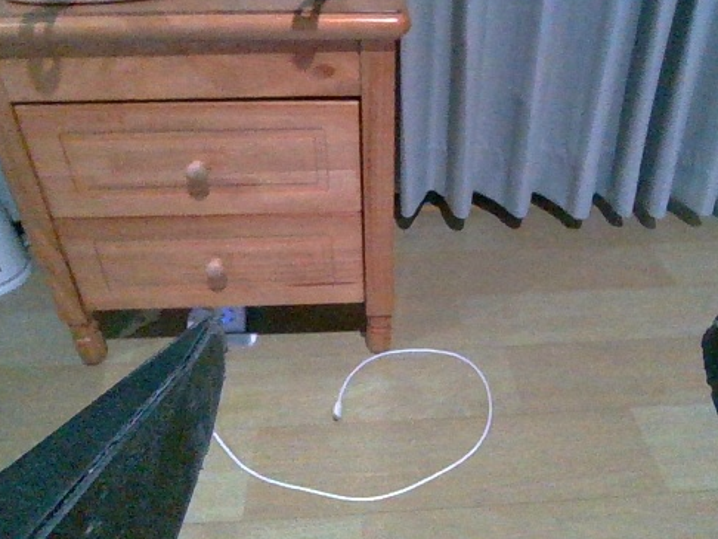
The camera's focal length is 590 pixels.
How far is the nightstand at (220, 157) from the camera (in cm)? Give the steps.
Real size ≈ 44.9 cm
Edges: (3, 167), (394, 150)
Apparent size = √((394 − 3)² + (167 − 150)²) = 391 px
Distance from the camera = focal length × real size / apparent size = 590 × 44.9 / 391 = 67.8 cm
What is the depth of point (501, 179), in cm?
109.9
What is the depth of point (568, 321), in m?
0.969
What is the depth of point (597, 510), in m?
0.681
